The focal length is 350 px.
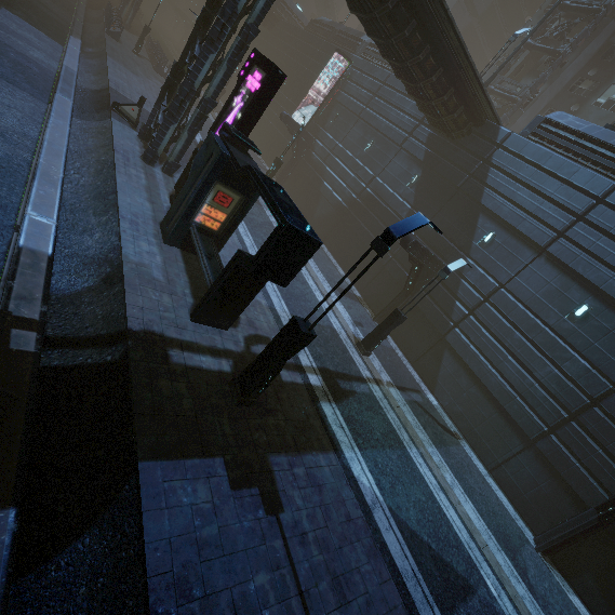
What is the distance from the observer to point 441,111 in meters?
18.3

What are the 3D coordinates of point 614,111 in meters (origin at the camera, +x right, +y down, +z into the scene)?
(24.78, -15.76, 27.47)

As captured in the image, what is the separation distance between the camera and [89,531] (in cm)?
511

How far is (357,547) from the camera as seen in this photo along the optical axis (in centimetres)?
719

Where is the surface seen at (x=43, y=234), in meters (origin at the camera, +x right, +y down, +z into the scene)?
(-6.30, -1.75, 8.46)

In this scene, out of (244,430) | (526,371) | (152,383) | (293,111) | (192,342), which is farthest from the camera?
(293,111)

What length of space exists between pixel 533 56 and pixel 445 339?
114 feet

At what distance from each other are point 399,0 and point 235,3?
6.54 meters

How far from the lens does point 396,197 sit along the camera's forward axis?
22.2 m

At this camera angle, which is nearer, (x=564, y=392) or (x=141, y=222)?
(x=141, y=222)

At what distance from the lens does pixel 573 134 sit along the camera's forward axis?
16.4 m

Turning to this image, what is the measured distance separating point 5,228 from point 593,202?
2079cm

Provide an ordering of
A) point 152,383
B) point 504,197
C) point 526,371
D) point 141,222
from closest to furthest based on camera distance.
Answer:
point 152,383 → point 141,222 → point 526,371 → point 504,197

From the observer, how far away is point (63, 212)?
10584mm

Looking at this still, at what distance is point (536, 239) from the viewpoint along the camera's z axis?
51.7ft

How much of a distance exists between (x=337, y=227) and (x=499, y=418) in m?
16.3

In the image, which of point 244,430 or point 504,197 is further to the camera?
point 504,197

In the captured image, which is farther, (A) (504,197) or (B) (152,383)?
(A) (504,197)

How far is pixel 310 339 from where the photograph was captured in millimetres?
7313

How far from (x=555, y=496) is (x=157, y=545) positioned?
14.8 metres

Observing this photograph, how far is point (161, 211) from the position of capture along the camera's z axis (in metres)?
12.5

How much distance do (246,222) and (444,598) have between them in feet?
53.2

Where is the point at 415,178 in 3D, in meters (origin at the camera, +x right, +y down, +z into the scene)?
(6.78, -8.02, 21.54)
